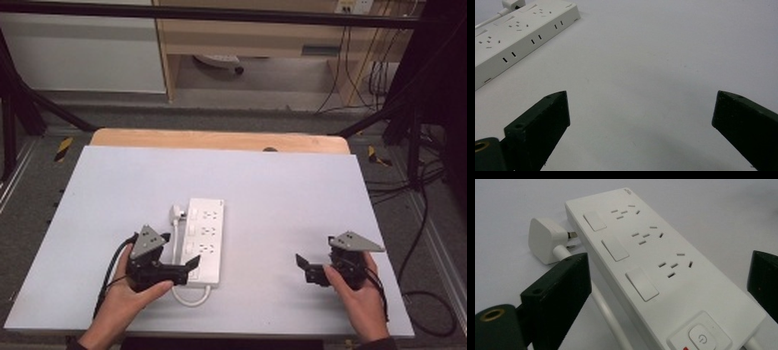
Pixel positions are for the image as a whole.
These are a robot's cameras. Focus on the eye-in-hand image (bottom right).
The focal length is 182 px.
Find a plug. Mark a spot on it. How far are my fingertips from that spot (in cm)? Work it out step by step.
Where the fingertips would meet: pixel (665, 261), depth ~ 11.4 cm
Plug: pixel (547, 239), depth ~ 15.6 cm
Ahead = object depth - fingertip depth = 15.6 - 11.4 = 4.2 cm
Right of the fingertips ~ -9.8 cm
Down from the fingertips ~ -1.6 cm
Straight-line distance = sqrt(ahead**2 + right**2 + down**2) = sqrt(4.2**2 + (-9.8)**2 + (-1.6)**2) = 10.8 cm
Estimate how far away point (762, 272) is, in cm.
8.7
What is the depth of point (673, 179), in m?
0.331
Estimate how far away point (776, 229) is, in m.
0.265
